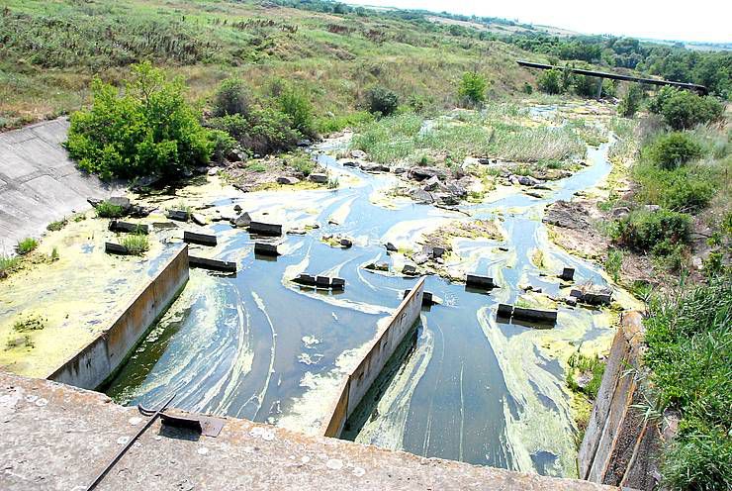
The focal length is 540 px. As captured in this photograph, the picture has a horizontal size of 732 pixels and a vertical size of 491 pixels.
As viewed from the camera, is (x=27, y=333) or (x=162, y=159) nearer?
(x=27, y=333)

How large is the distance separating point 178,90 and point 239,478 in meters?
18.1

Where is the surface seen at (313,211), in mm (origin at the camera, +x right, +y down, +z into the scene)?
(-1796, -1158, 18359)

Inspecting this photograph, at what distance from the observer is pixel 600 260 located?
16062 mm

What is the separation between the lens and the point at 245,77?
30109 millimetres

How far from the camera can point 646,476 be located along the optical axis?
5.63m

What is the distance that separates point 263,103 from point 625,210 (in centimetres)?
1728

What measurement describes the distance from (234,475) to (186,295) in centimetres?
776

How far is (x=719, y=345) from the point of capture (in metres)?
6.20

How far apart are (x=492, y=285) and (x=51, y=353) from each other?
9.96m

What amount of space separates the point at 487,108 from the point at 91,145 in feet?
93.2

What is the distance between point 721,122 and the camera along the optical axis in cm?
2847

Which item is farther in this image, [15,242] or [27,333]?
[15,242]

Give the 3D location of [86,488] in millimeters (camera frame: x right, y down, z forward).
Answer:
(-2661, 2313, 5152)

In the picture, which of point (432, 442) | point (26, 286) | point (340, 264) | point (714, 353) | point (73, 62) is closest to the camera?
point (714, 353)

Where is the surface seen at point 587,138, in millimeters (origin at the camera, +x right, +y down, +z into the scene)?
(13165, -6391, 32219)

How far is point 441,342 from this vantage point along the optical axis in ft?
38.4

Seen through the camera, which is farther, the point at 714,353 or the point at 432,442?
the point at 432,442

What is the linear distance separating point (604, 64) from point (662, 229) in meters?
69.9

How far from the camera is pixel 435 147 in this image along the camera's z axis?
26.9 m

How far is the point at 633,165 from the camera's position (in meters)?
25.0

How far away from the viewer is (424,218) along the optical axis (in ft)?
60.6

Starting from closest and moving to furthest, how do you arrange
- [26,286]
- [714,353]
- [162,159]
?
1. [714,353]
2. [26,286]
3. [162,159]
